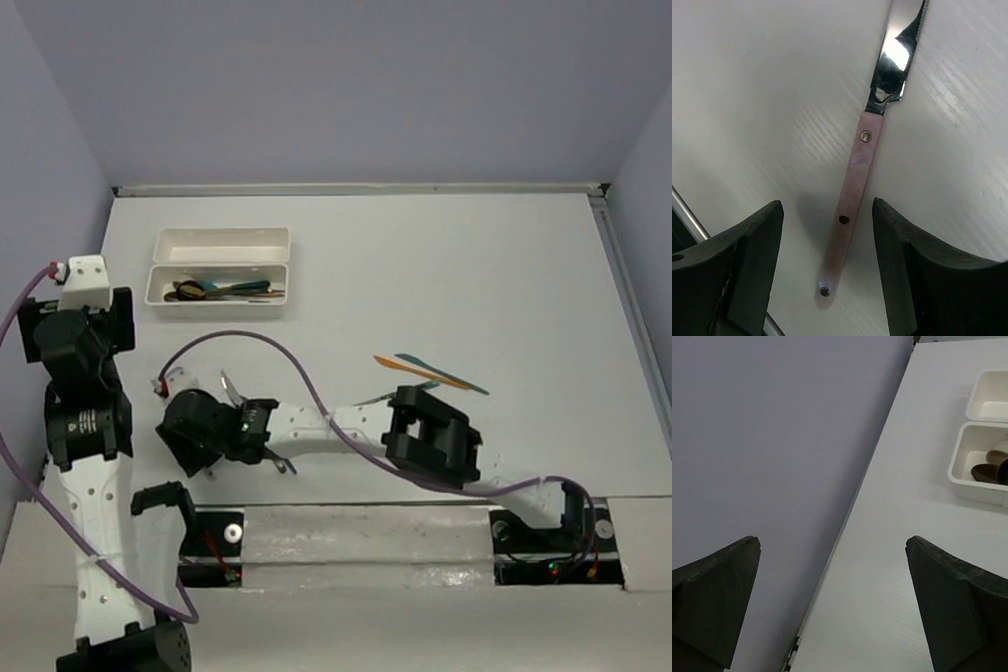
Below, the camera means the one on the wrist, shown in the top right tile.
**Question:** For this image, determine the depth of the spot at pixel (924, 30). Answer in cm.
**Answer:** 13 cm

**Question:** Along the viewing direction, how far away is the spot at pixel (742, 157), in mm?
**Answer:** 170 mm

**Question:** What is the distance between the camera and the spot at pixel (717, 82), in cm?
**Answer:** 17 cm

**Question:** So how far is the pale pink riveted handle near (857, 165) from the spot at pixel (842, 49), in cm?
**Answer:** 6 cm

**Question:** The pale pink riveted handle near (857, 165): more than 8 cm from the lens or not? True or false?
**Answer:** True

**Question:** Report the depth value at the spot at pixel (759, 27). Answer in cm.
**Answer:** 16 cm

